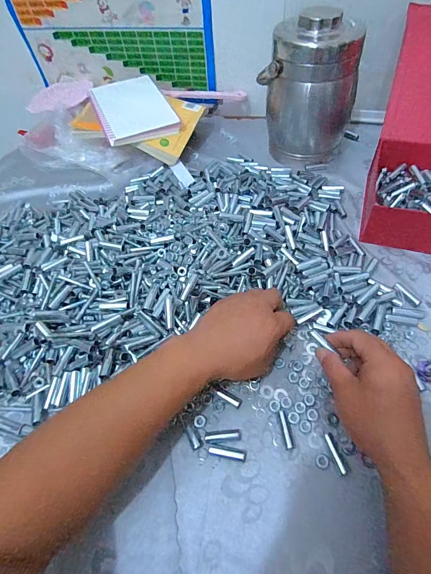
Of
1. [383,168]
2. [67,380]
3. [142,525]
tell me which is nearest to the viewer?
[142,525]

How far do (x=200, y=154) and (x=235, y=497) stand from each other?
61.6 centimetres

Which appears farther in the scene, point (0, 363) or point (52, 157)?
point (52, 157)

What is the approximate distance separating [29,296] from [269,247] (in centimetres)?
36.5

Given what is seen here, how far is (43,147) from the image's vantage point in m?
0.679

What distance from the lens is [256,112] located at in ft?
2.527

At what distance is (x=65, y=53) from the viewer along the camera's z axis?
0.747 m

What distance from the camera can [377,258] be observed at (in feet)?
1.571

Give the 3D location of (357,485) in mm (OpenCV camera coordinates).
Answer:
(142, 195, 327)

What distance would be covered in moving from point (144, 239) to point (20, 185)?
0.409 metres

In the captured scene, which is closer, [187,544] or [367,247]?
[187,544]

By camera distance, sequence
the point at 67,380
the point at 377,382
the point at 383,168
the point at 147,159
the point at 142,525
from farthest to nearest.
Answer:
the point at 147,159 → the point at 383,168 → the point at 67,380 → the point at 142,525 → the point at 377,382

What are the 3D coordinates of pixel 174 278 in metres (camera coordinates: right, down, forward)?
(-0.057, -0.014, 0.450)

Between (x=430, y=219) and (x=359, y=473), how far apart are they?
0.364 meters

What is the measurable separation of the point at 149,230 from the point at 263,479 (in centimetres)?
37.0

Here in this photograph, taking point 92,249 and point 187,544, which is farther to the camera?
point 92,249

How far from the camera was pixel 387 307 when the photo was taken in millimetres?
428

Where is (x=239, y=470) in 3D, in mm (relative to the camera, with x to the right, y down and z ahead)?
(26, 192, 348)

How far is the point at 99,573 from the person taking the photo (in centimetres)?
31.6

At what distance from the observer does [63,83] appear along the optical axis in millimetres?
799

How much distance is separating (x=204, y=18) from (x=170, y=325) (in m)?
0.652

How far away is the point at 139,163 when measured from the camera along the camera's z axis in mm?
654

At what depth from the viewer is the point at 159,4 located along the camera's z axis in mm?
628
